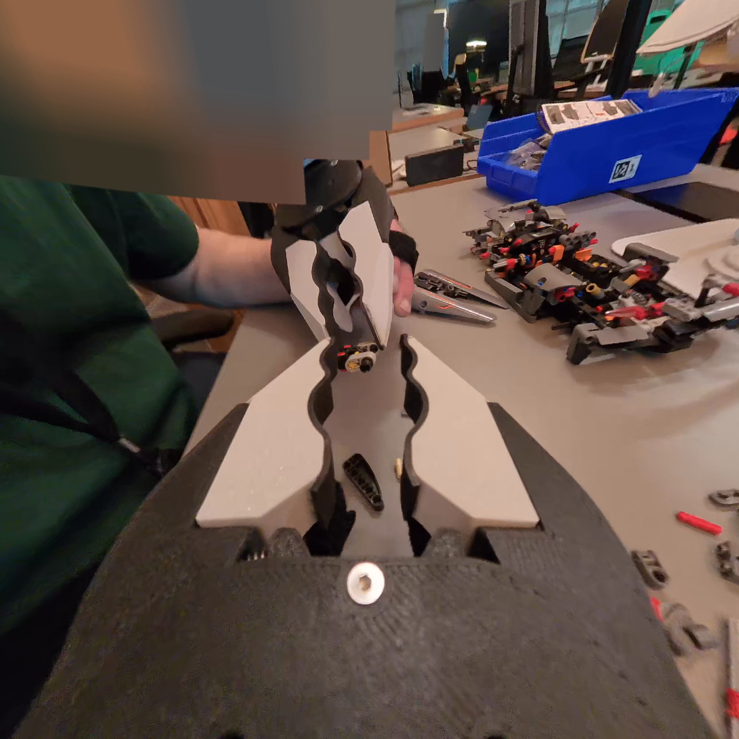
Q: Give me the direct distance from pixel column 647, row 539 to pixel column 618, row 511. Give it in mm. Leave out the unit.
A: 16
Q: Compute the depth of pixel column 118, row 343 in camera coordinates. Give it in mm. Leave out the unit.
A: 261
Q: How far from the camera would you say pixel column 669, row 609 is (mm)? Leave out the unit.
A: 137
Q: I want the one farther from the camera, pixel column 284, row 517 or pixel column 647, row 539.
A: pixel column 647, row 539
Q: Which one is more in the foreground, pixel column 300, row 239 or pixel column 618, row 511?
A: pixel column 618, row 511
Q: Find the distance between pixel column 551, row 72 and the camera. Give it in mm. Leave out the unit.
A: 1793
Q: Q: distance between pixel column 118, row 343 and pixel column 669, row 609 (mm)? Leave out the unit.
A: 387
